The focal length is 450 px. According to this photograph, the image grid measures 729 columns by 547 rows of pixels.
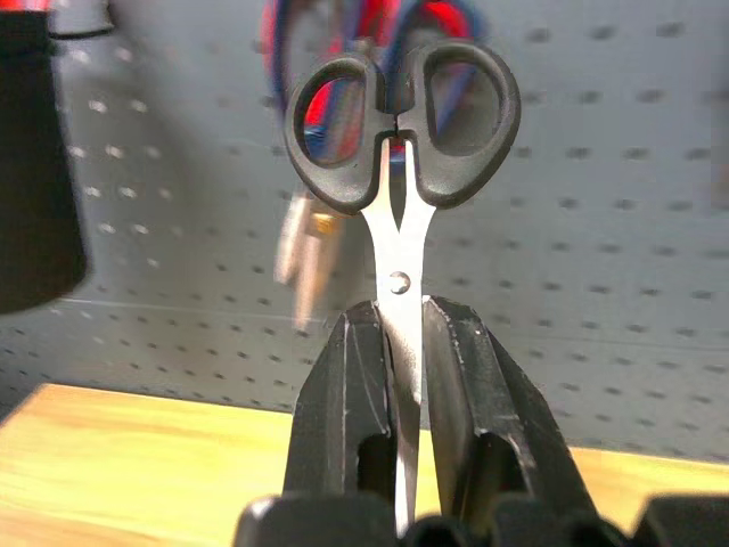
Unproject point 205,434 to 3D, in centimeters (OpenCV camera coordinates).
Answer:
(-11.8, 11.8, 33.8)

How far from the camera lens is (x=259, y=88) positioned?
8.52 inches

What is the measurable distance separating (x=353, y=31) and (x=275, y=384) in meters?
0.240

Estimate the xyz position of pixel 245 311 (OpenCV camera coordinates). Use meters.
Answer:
(-0.078, 0.023, 0.299)

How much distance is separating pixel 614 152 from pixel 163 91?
8.65 inches

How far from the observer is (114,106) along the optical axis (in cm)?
23.8

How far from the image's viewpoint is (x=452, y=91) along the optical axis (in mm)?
197

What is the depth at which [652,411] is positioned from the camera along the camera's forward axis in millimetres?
282

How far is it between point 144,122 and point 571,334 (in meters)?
0.264

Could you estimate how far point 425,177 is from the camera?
105 millimetres

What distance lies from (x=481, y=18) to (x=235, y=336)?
24.1cm

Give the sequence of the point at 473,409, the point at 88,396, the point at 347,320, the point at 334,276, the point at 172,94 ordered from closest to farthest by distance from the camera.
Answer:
the point at 473,409
the point at 347,320
the point at 172,94
the point at 334,276
the point at 88,396

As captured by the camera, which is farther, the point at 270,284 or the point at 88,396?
the point at 88,396

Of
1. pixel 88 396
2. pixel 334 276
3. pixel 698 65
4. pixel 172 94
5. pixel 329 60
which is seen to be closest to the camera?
pixel 329 60

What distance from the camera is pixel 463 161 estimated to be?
0.341ft

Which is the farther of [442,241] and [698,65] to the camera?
[442,241]

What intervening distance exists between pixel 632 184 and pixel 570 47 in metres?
0.069

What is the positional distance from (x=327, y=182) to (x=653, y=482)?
1.078 ft

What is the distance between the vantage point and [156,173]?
0.256m

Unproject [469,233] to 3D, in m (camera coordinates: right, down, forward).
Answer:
(0.056, -0.023, 0.235)

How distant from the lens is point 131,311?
0.324 metres

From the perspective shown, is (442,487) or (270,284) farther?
(270,284)

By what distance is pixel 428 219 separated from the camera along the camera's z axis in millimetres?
106
